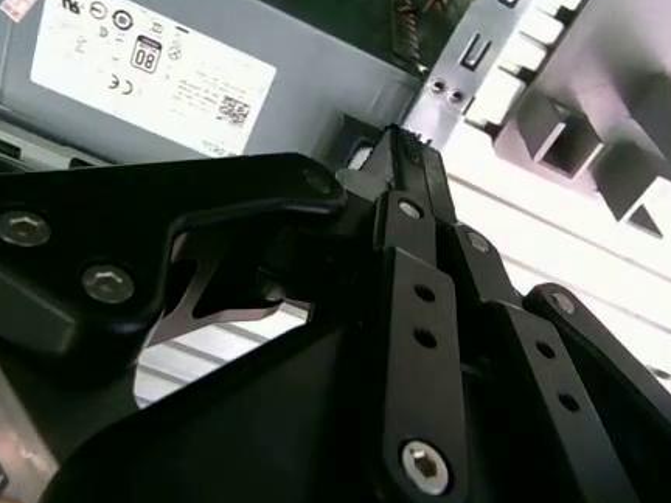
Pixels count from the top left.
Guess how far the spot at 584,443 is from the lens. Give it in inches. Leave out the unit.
3.1
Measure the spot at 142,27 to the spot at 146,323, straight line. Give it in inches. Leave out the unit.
6.1
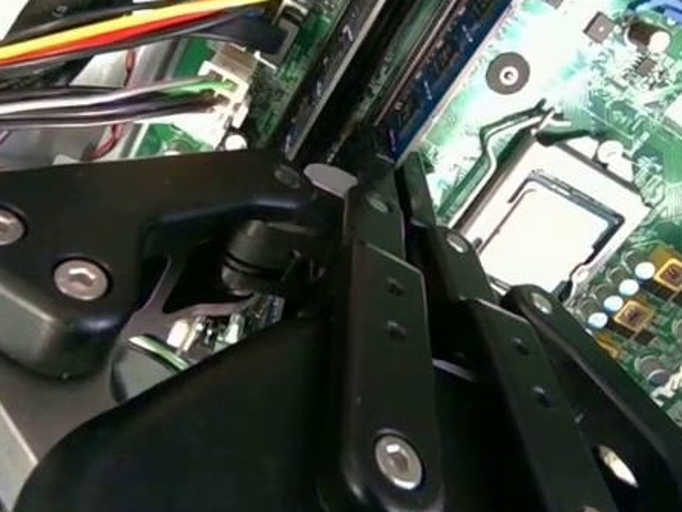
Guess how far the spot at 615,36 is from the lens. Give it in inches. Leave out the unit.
6.3
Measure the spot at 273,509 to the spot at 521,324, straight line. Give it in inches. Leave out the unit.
2.3
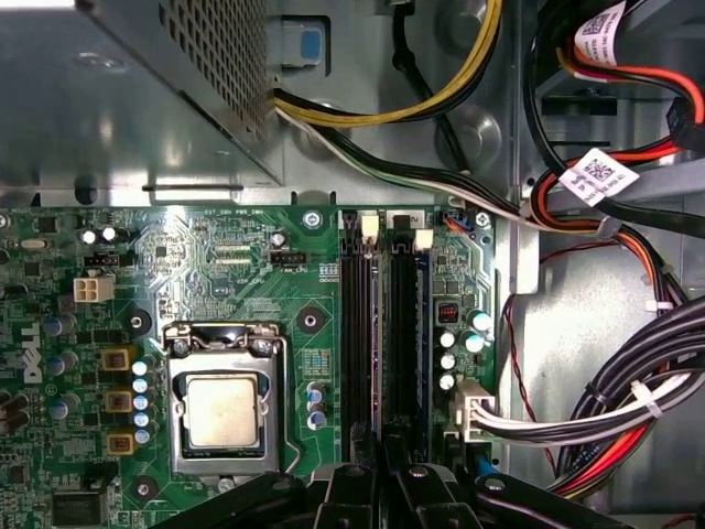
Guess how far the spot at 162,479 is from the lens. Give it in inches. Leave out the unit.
7.6
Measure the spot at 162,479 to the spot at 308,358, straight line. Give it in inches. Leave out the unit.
3.4
